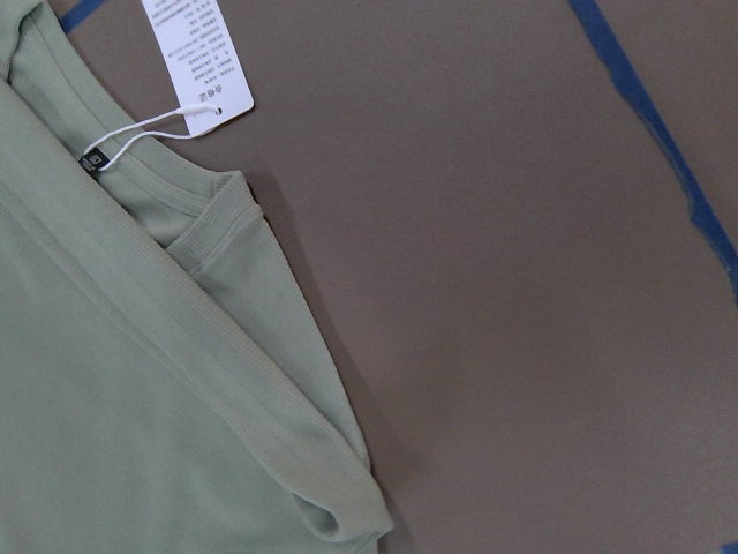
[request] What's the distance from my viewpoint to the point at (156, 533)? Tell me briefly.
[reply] Estimated at 30.9 cm.
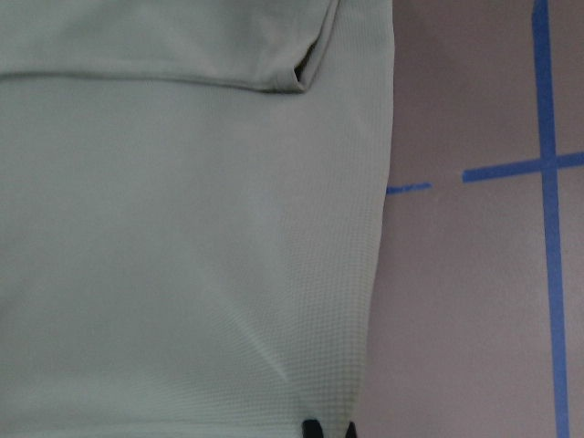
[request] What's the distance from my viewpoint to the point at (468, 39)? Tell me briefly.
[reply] Estimated at 29.5 cm.
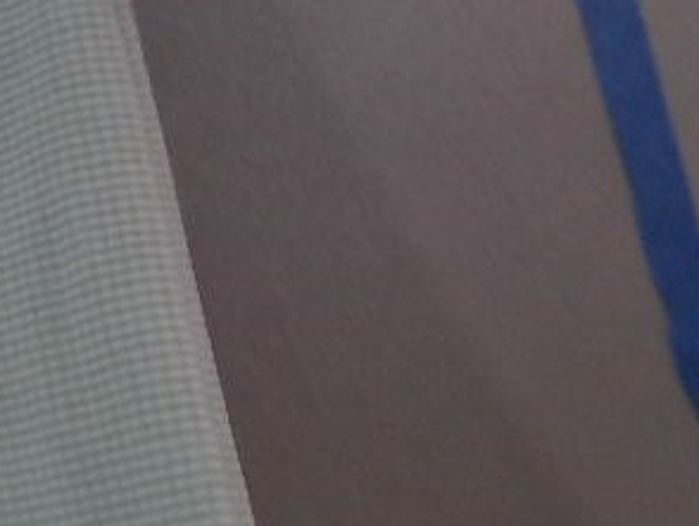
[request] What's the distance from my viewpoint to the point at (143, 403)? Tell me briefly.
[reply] Estimated at 16.4 cm.
